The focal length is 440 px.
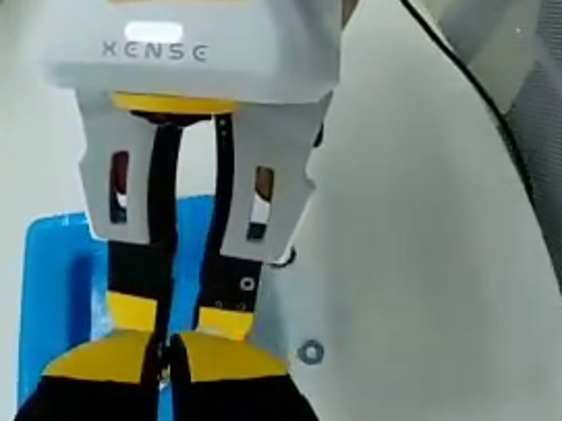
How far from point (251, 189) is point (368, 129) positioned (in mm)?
204

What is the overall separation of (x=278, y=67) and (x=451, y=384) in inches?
9.75

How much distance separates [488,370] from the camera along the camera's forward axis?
25.1 centimetres

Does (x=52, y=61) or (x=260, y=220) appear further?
(x=260, y=220)

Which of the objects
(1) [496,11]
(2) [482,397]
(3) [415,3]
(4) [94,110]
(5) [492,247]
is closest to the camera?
(4) [94,110]

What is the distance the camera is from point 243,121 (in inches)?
5.46

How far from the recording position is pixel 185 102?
0.09 m

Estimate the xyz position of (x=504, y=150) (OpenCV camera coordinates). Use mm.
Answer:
(184, -39, 320)

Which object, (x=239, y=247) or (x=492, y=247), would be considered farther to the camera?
(x=492, y=247)

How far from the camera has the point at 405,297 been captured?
0.27m

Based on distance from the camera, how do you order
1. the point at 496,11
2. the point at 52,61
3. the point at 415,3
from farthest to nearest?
the point at 415,3, the point at 496,11, the point at 52,61

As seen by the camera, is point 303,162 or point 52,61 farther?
point 303,162

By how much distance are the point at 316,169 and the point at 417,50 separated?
15.8 cm

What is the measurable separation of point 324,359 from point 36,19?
0.44 m

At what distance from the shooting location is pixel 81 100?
0.437 feet

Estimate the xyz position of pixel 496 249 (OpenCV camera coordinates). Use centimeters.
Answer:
(15.5, 3.3, 28.6)

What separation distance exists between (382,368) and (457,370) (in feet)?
0.17

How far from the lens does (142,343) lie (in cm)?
11.2

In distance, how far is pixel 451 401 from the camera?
244 mm

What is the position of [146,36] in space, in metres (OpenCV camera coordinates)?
(-0.022, -0.030, 0.068)

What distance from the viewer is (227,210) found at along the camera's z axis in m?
0.15

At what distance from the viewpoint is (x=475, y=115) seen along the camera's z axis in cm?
33.5

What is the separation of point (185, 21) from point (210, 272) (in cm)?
10.5
